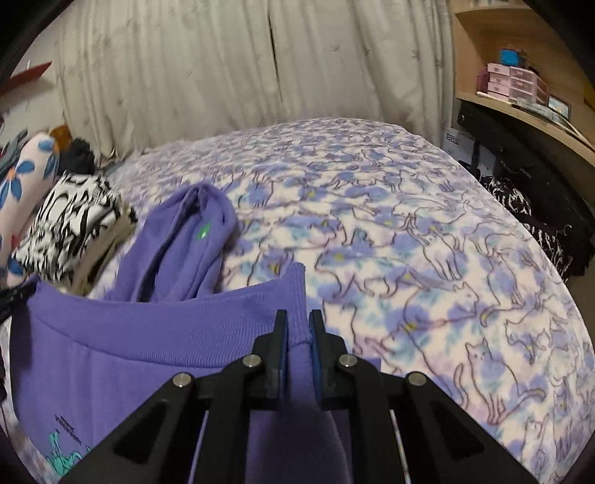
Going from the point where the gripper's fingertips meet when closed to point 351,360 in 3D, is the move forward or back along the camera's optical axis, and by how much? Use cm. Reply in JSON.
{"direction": "back", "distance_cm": 5.3}

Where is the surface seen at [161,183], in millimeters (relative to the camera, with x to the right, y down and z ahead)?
(-414, -220, 571)

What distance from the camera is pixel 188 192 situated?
0.374 meters

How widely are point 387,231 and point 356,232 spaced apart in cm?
5.1

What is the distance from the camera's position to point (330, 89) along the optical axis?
2.950 feet

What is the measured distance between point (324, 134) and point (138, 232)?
65.9cm

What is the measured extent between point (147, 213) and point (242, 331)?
48.1 centimetres

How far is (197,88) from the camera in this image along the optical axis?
0.866 m

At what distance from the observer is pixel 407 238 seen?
1.061 feet

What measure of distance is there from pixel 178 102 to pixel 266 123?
523 millimetres

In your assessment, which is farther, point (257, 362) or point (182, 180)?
point (182, 180)

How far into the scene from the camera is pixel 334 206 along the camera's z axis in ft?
1.300

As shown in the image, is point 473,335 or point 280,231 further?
point 280,231

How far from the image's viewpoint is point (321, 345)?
3.51 inches

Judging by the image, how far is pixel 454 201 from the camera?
384mm

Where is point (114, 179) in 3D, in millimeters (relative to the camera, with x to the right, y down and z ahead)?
(-840, -352, 744)

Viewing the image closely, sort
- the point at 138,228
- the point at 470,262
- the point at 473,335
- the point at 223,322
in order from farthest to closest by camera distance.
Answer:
the point at 138,228 → the point at 470,262 → the point at 473,335 → the point at 223,322

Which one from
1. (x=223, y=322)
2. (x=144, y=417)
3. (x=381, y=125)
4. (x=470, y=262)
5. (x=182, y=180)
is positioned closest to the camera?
(x=144, y=417)

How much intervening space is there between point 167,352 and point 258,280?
0.172 meters

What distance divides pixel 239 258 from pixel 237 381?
0.269 metres

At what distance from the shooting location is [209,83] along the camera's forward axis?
0.855m

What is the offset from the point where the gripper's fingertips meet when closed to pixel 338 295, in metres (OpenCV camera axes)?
(0.046, 0.010, 0.140)

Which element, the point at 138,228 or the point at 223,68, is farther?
the point at 223,68

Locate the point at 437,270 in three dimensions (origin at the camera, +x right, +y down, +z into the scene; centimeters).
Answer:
(19.1, 1.9, 27.2)

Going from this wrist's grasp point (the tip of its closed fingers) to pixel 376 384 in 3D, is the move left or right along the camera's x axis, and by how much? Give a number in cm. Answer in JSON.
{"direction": "right", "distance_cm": 2.4}

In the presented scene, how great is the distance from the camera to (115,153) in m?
0.952

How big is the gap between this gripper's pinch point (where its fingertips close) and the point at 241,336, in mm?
49
